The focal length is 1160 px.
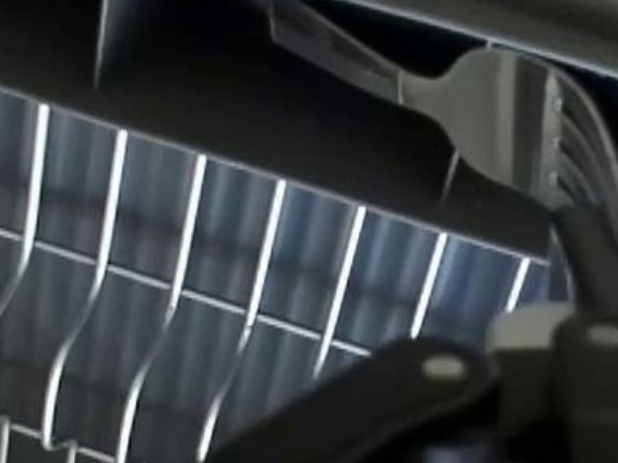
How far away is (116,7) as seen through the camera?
298 millimetres

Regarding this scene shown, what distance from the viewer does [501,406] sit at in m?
0.123

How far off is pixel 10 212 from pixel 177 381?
9.4 centimetres

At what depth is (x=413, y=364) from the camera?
4.73 inches

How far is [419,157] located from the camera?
308 mm

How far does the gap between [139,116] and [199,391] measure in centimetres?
19.8

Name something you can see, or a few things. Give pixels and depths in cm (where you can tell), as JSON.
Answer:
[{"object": "metal fork", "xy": [498, 108]}, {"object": "dark grey utensil holder", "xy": [122, 0], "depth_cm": 30.1}]

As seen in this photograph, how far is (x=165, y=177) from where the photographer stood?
44.0 centimetres

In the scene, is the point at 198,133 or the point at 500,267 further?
the point at 500,267

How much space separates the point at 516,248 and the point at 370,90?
0.065 meters

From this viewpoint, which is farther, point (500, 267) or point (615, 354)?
point (500, 267)

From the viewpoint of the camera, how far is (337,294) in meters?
0.436

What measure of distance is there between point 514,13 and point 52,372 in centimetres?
25.1

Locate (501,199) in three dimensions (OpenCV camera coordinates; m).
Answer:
(0.050, -0.008, 0.299)

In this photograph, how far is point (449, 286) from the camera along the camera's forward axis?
428 millimetres

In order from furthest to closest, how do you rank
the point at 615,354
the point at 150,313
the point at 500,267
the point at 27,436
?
the point at 27,436 > the point at 150,313 > the point at 500,267 > the point at 615,354

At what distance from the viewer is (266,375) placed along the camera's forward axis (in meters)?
0.466

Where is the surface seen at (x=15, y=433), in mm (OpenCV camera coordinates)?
(-123, 85, 510)
